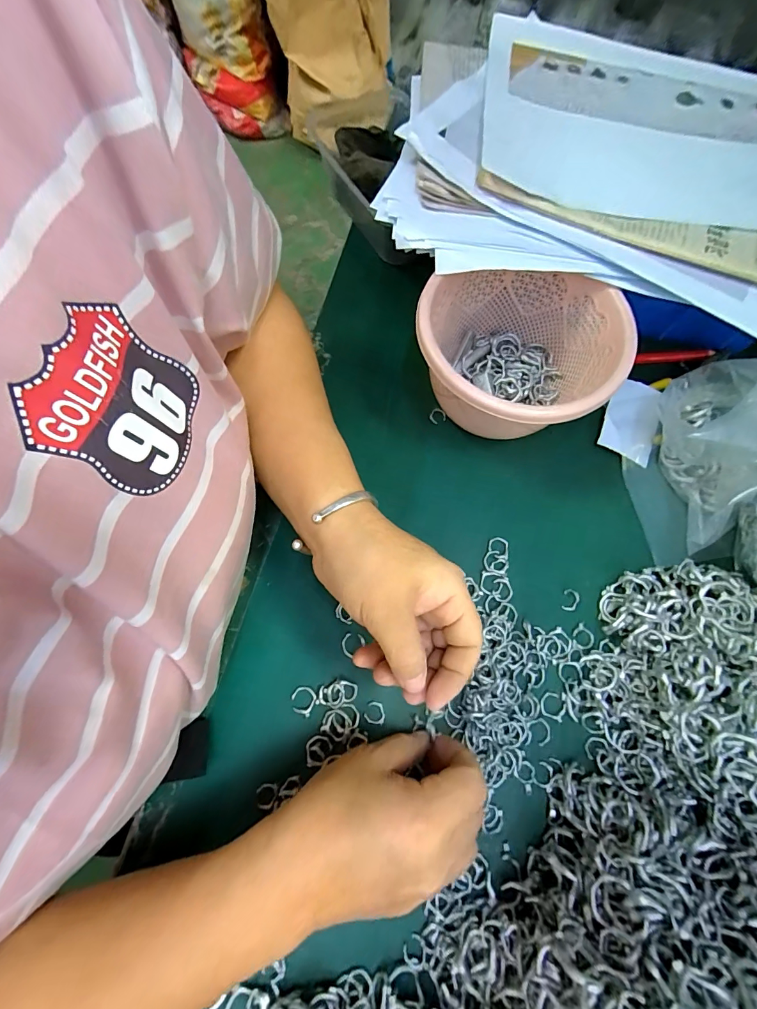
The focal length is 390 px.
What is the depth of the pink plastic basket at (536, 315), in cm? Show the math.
Edges: (417, 343), (637, 343)
Actual span: about 17.5 cm
Span in pixels = 637 - 417 = 220 px
Depth = focal length * actual span / span in pixels = 390 * 17.5 / 220 = 31.0 cm
